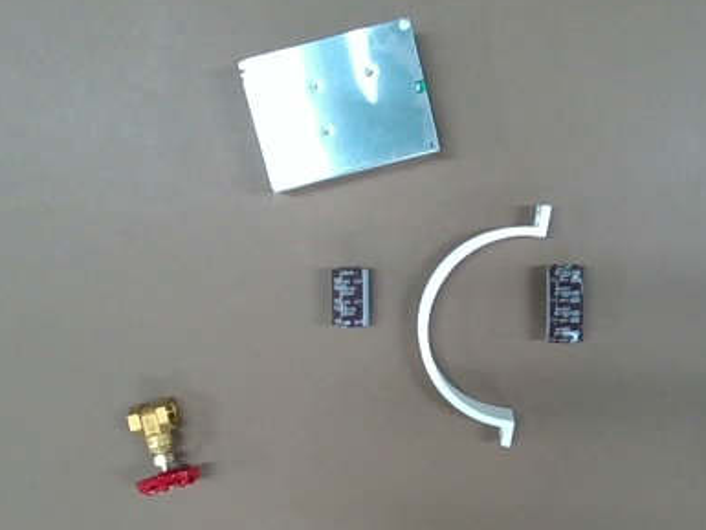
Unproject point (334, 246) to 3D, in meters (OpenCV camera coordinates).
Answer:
(-0.014, -0.014, 0.587)

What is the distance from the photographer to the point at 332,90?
1.765ft

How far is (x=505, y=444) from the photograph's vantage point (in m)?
0.57

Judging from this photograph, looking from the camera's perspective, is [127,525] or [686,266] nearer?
[686,266]

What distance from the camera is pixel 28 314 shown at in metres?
0.60

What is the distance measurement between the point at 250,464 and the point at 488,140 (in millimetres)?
338

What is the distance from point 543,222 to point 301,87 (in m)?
0.21

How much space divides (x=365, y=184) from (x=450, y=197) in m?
0.07

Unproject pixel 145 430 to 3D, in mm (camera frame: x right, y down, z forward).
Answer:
(-170, 136, 583)

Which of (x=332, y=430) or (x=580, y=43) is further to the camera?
(x=332, y=430)

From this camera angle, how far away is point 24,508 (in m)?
0.62

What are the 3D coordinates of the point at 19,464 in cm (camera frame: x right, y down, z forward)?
(-28.9, 17.4, 61.3)

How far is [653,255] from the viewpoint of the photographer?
57.9 centimetres

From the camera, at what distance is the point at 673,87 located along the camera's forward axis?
1.855 feet

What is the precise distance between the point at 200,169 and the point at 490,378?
0.965ft

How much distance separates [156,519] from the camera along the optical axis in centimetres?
61.5

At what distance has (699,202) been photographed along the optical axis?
1.883 ft

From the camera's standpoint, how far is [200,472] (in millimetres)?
609

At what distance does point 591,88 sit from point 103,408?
0.48m

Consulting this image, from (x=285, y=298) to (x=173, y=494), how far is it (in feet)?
0.66
